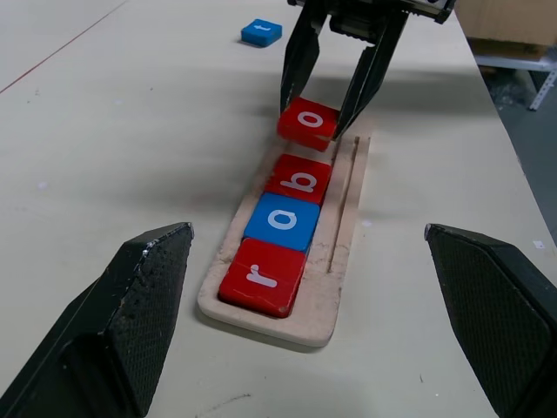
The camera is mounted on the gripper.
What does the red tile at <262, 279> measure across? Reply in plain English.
In reality, the red tile at <262, 279> is 3.1 centimetres wide.
